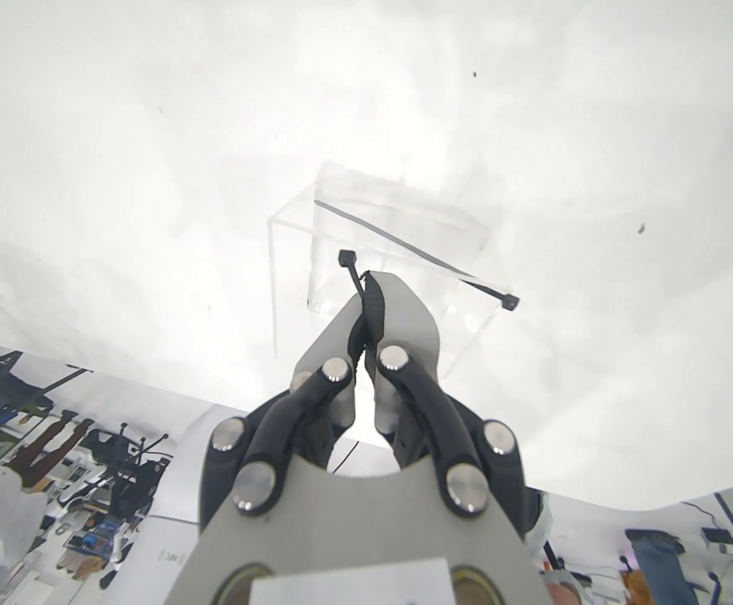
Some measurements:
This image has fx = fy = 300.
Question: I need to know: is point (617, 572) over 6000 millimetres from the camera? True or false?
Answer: false

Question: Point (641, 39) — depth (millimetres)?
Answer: Approximately 78 millimetres.

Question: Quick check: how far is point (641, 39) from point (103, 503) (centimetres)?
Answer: Roughly 527 centimetres.

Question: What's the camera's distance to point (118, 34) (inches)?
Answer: 4 inches or so.

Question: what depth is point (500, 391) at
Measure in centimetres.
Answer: About 20 centimetres from the camera.

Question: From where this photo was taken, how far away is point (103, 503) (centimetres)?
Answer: Close to 337 centimetres.

